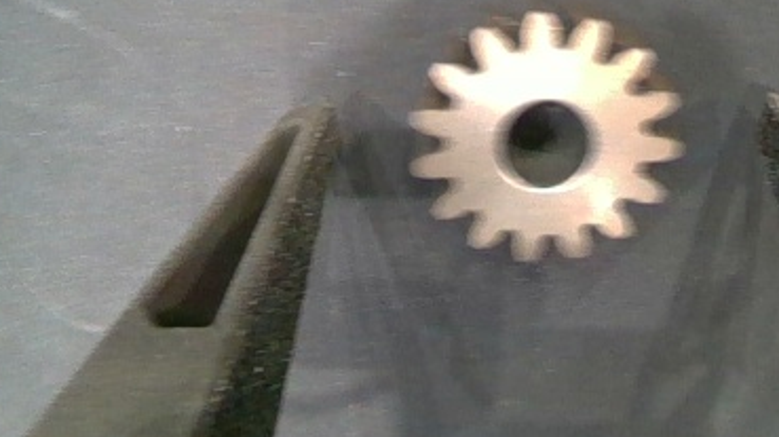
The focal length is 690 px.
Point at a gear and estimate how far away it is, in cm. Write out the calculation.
Position in the image: (547, 81)
Edges: (540, 13), (550, 236)
Size in pixels = √((550 - 540)² + (236 - 13)²) = 223 px
Physical size ≈ 3.8 cm
Distance from the camera = focal length · physical size / size in pixels = 690 · 3.8 / 223 = 11.8 cm
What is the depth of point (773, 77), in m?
0.131
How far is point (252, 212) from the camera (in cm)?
9.7
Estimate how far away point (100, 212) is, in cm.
14.2
